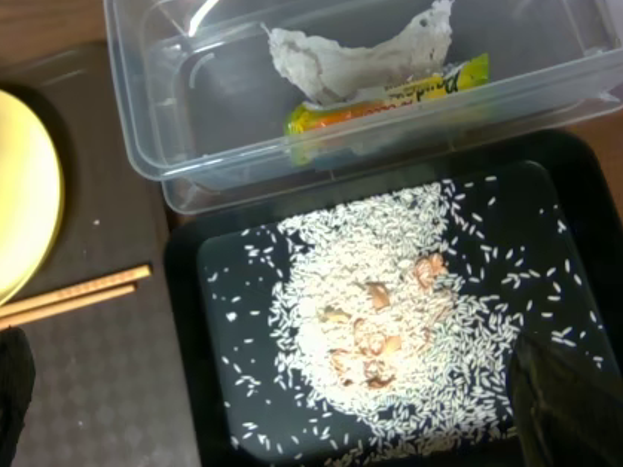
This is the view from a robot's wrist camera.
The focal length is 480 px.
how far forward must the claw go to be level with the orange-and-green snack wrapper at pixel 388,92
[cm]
23.9 cm or so.
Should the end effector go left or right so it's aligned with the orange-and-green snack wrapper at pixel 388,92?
Right.
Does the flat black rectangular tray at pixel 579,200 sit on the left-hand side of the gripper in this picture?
nope
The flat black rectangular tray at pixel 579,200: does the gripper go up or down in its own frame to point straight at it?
Go down.
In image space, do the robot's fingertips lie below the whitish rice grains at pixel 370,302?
Yep.
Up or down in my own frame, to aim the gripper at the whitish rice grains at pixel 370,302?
It's down.
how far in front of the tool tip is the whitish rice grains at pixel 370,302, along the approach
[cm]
Approximately 19.5 cm.
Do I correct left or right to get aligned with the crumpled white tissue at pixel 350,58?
Going by the photo, right.
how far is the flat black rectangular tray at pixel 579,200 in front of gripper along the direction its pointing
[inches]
Close to 8.1 in.
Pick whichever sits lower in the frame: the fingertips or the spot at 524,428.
The spot at 524,428 is lower in the frame.
